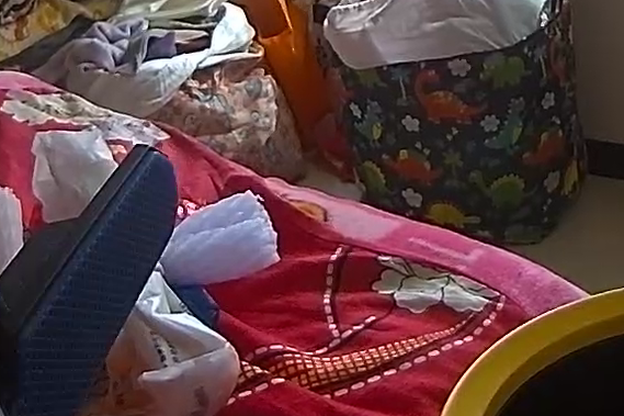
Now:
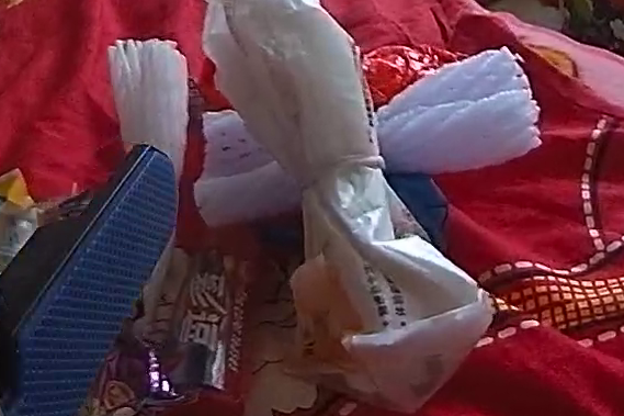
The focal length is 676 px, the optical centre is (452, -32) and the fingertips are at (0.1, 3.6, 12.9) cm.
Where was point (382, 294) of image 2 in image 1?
[163, 349]
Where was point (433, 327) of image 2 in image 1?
[196, 366]
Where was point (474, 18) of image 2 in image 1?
[238, 178]
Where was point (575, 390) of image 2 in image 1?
out of view
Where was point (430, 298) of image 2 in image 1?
[196, 351]
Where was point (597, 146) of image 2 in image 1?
[335, 267]
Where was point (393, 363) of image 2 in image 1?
[172, 395]
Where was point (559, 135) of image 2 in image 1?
[305, 261]
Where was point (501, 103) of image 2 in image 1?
[244, 229]
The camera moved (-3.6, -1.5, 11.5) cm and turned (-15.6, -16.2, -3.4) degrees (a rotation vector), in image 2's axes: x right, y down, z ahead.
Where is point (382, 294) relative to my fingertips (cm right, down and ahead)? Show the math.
In image 1: (163, 349)
Lens distortion: too large to triangulate
Depth by eye ≈ 19.6 cm
Right of the camera ≈ -2.2 cm
Down from the camera ≈ 10.4 cm
Offset = (right, down, depth) − fingertips = (-2.2, 10.4, 19.6) − (0.1, 3.6, 12.9) = (-2.3, 6.8, 6.7) cm
Would the fingertips close on that exact spot? no
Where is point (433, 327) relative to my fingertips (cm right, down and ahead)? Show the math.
In image 1: (196, 366)
Lens distortion: too large to triangulate
Depth by eye ≈ 18.5 cm
Right of the camera ≈ -0.6 cm
Down from the camera ≈ 11.0 cm
Offset = (right, down, depth) − fingertips = (-0.6, 11.0, 18.5) − (0.1, 3.6, 12.9) = (-0.7, 7.4, 5.6) cm
Would the fingertips close on that exact spot? no
